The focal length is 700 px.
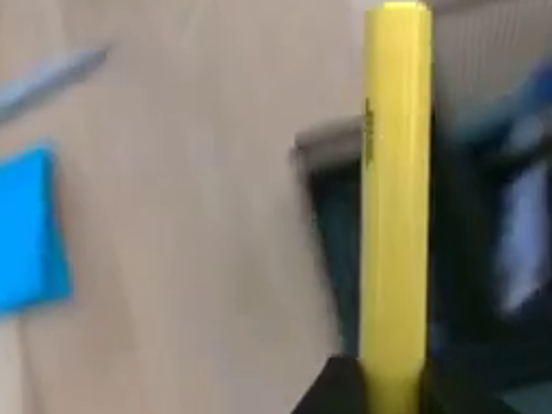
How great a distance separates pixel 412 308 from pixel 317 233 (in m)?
0.209

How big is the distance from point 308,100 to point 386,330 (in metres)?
0.245

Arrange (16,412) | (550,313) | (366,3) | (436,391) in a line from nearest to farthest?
1. (436,391)
2. (550,313)
3. (16,412)
4. (366,3)

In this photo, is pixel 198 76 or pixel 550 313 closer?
pixel 550 313

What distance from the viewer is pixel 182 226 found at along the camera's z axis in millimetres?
323

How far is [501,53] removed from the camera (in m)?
0.229

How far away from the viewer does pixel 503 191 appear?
22.3 cm

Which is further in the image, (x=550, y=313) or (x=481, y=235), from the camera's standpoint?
(x=481, y=235)

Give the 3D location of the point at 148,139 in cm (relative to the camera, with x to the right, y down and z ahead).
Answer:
(-6.0, -3.1, 34.2)

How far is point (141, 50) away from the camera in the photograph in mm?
361

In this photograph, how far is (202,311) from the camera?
307 millimetres

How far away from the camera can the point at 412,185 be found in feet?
0.311

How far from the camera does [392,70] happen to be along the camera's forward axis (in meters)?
0.094

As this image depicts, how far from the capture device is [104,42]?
0.367 m

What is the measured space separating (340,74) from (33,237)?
15.9cm

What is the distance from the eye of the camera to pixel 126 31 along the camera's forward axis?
0.367m

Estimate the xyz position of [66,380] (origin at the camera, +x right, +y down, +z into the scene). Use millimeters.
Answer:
(-92, 77, 309)

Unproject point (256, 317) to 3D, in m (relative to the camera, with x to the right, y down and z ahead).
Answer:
(-0.008, 0.048, 0.301)

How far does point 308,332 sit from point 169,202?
0.090 metres

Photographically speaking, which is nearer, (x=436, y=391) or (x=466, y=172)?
(x=436, y=391)

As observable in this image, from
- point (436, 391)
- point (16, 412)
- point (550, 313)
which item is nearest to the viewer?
point (436, 391)

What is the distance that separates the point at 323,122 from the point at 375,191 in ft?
0.767
